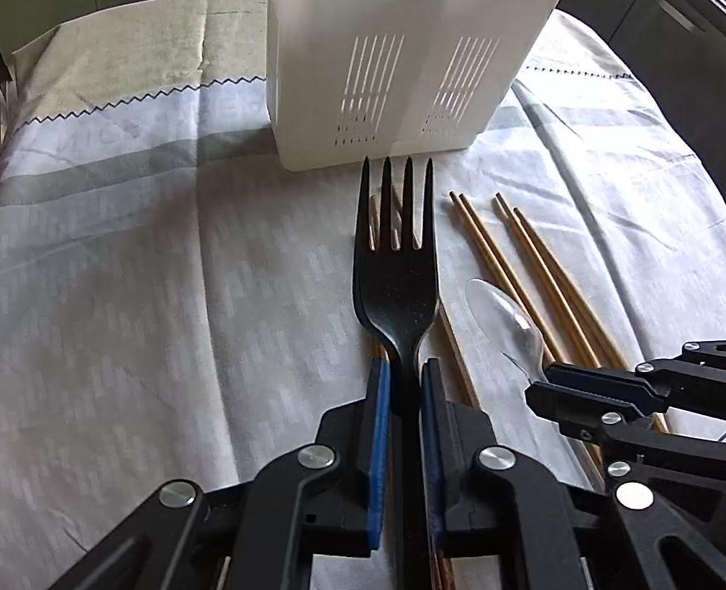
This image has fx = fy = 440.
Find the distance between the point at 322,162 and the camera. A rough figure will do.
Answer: 10 inches
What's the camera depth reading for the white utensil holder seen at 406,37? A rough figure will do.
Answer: 7 inches
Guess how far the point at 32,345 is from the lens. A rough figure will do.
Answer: 7 inches
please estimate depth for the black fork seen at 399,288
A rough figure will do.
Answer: 5 inches
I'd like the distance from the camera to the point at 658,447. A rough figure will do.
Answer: 5 inches
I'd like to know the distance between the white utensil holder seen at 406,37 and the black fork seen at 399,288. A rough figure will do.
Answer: 5 inches
